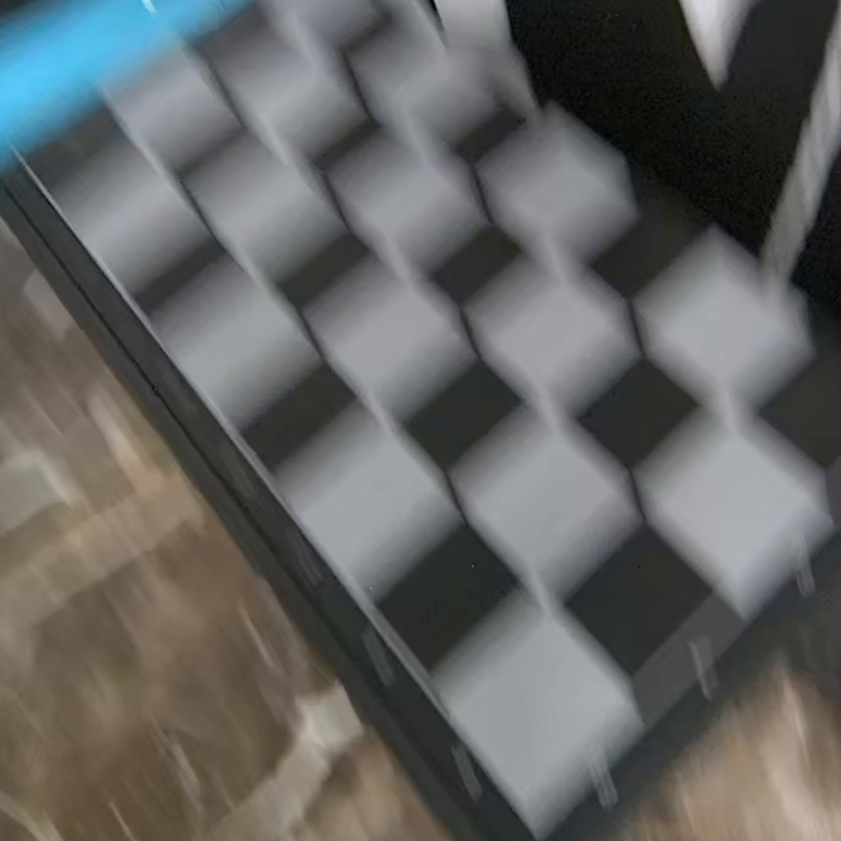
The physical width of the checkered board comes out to 17.9 centimeters.
